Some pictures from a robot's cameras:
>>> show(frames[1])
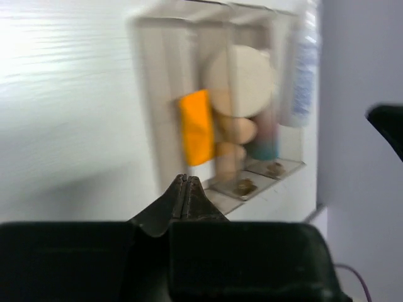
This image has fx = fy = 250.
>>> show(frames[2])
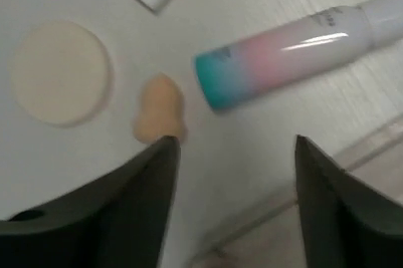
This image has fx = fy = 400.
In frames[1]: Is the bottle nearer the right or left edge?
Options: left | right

right

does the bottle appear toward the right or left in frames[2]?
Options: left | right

right

